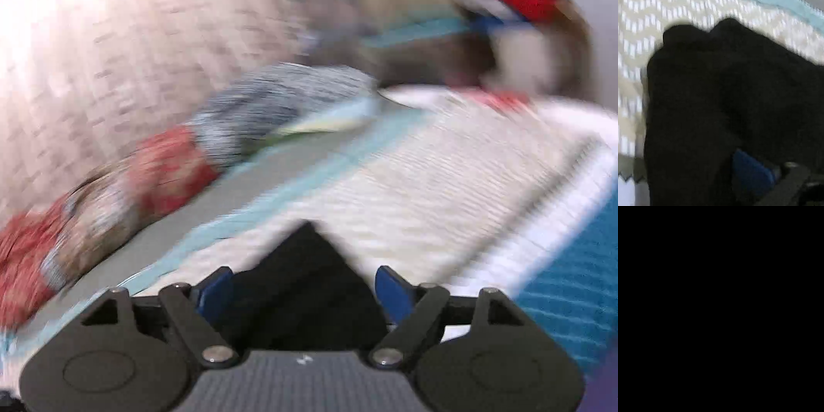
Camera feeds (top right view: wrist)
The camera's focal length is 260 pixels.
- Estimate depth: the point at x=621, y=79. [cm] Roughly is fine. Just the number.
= 21
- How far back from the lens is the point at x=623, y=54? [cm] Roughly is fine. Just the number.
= 22
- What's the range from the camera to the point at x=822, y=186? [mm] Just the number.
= 89
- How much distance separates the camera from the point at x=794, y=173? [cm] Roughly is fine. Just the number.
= 9
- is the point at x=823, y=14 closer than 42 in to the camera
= Yes.
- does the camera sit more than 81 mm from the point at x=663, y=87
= Yes.
